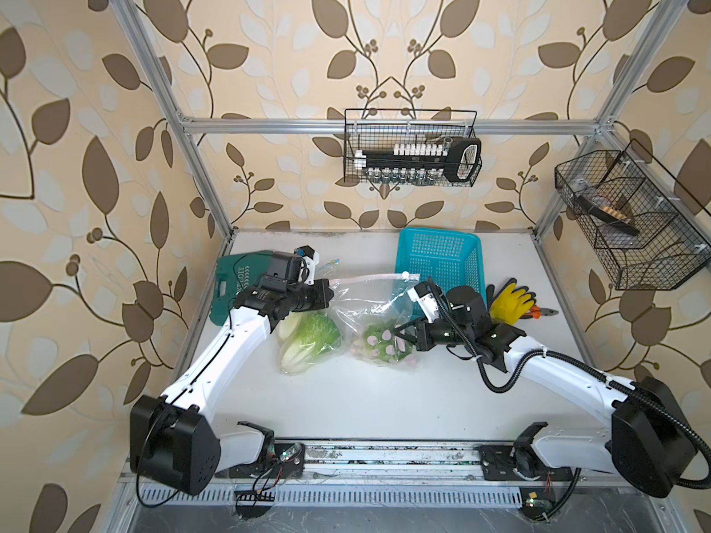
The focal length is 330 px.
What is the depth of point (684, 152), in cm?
69.2
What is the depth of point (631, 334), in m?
0.84
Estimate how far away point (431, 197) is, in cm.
115.1
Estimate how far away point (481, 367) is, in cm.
59.7
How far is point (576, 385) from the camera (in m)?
0.48
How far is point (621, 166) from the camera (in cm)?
82.7
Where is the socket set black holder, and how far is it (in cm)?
(458, 159), 84.9 cm
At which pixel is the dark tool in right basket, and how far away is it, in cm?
(582, 202), 77.3 cm
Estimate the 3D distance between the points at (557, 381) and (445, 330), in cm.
23.1
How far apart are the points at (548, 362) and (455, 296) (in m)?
0.19
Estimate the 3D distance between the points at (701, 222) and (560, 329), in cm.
43.6
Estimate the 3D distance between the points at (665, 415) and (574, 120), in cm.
82.8
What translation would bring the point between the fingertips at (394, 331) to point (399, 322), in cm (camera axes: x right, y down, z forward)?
1.0, -2.3, -1.0
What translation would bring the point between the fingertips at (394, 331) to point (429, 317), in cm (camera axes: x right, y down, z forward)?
6.9, -4.6, -7.3
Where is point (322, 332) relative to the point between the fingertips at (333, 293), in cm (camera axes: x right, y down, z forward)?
-3.2, 10.5, 3.9
